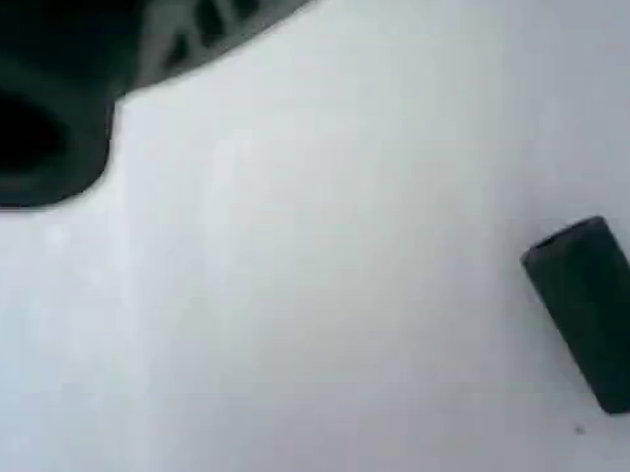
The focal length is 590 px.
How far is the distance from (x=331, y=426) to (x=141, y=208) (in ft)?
0.394

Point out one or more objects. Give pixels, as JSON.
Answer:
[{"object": "black sleeve", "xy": [606, 318]}]

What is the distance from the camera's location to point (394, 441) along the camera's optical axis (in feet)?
0.796

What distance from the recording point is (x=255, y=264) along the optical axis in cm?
24.7

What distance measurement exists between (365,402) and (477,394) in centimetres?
4.6

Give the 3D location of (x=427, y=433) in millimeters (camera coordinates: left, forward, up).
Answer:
(-47, 242, -82)

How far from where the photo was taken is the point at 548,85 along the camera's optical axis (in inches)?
9.47

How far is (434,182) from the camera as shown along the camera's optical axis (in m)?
0.243

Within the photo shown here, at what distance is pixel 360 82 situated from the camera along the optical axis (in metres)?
0.245

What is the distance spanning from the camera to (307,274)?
245mm

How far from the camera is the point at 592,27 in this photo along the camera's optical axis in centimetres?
24.0

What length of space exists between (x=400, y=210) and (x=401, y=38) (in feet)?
0.225

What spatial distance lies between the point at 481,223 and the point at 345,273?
59 millimetres

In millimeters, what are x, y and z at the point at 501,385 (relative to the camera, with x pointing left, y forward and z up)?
(-77, 241, -62)

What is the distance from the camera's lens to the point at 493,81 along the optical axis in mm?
242
